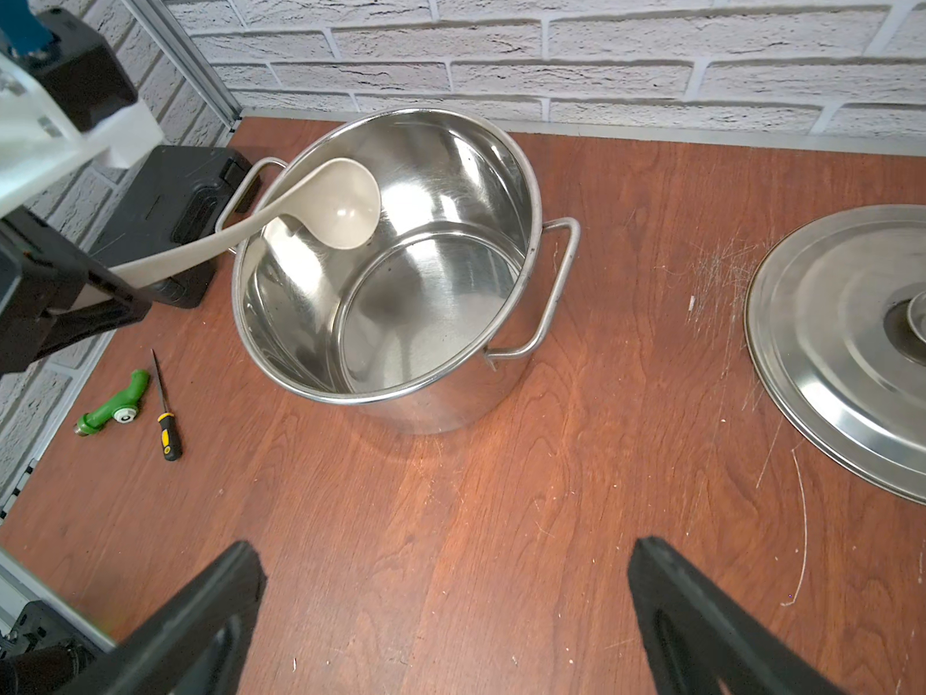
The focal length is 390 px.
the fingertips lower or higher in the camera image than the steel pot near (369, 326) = lower
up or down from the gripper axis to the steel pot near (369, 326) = down
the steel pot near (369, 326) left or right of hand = left
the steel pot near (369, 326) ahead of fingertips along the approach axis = 36.6 cm
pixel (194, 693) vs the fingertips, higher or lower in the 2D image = lower
